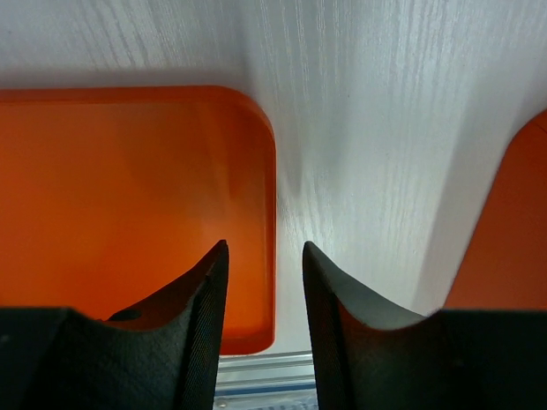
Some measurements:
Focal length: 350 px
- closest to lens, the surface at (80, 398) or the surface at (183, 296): the surface at (80, 398)
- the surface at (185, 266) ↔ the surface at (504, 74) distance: 16.4 centimetres
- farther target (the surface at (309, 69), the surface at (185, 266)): the surface at (185, 266)
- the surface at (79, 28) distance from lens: 10.6 centimetres
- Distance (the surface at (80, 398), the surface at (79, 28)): 10.9 centimetres
